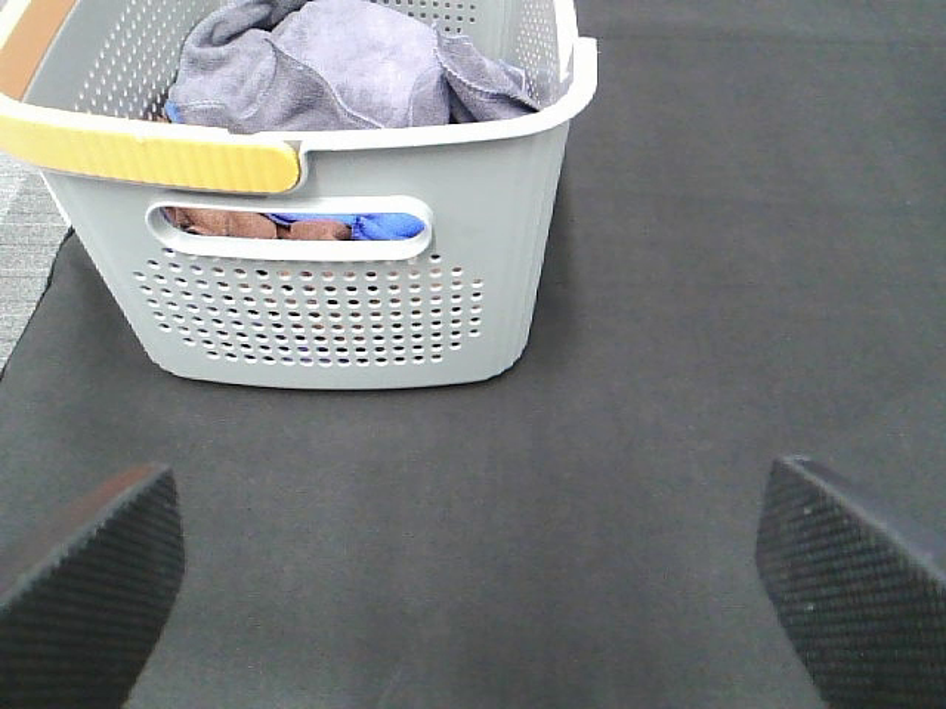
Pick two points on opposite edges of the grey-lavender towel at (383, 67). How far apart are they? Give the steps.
Actual size ≈ 23.8 cm
Opposite edges: (178, 67), (515, 67)
Size in the image = 515 - 178 = 337 px
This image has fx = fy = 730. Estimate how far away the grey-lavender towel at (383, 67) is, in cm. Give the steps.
Distance from the camera = focal length * actual size / size in the image = 730 * 23.8 / 337 = 51.6 cm
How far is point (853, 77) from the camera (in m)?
0.664
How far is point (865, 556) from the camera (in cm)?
9.4
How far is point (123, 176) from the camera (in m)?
0.287
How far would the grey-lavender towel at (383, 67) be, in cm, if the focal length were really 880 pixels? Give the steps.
Distance from the camera = focal length * actual size / size in the image = 880 * 23.8 / 337 = 62.1 cm
